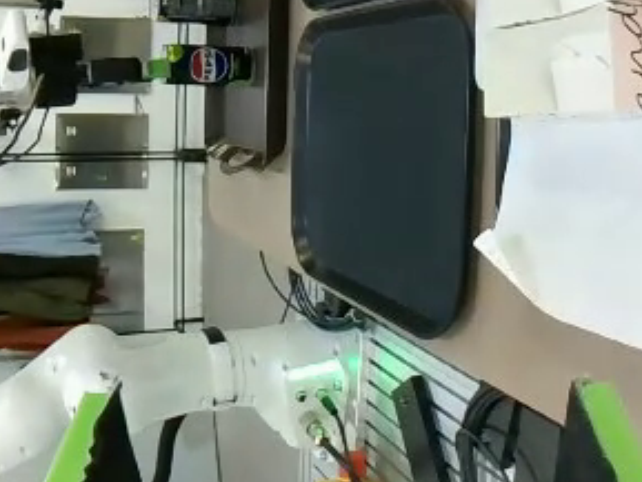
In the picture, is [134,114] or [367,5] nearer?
[367,5]

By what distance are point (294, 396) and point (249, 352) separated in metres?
0.092

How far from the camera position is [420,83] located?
625mm

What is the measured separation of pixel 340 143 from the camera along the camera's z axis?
0.769 metres

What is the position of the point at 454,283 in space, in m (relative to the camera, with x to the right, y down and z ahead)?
(0.098, 0.032, 0.589)

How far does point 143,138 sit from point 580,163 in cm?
410.4

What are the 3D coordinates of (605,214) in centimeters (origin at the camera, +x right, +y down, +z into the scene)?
(15.2, -1.3, 41.2)

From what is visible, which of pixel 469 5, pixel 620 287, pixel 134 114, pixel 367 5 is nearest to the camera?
pixel 620 287

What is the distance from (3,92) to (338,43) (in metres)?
0.399

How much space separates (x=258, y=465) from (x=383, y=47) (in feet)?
11.426

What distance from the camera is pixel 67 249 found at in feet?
14.142

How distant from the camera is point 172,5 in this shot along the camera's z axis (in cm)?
101.9

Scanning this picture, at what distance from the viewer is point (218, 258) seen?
4.400m

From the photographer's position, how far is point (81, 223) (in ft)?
14.112

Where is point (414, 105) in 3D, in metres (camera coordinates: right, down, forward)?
(0.075, -0.108, 0.636)

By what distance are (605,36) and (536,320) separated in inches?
8.60

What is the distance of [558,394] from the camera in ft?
1.606

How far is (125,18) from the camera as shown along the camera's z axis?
13.547 ft

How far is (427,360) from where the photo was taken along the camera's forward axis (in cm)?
93.5

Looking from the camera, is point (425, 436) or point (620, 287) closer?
point (620, 287)

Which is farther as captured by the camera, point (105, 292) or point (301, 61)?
point (105, 292)

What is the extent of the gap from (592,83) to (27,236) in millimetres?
4216

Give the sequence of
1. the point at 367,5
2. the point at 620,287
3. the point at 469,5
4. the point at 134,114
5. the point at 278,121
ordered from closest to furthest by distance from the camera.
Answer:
the point at 620,287, the point at 469,5, the point at 367,5, the point at 278,121, the point at 134,114
